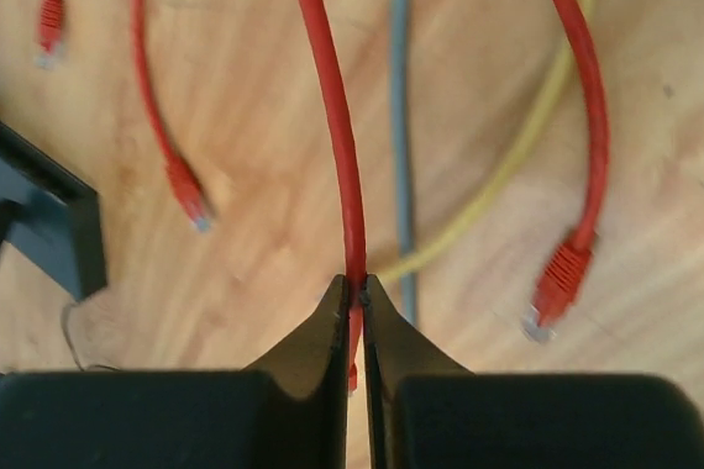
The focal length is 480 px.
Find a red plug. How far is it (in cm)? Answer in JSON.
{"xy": [557, 285], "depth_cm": 17.6}
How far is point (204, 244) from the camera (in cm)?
29.6
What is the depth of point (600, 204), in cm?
15.9
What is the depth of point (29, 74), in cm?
31.7
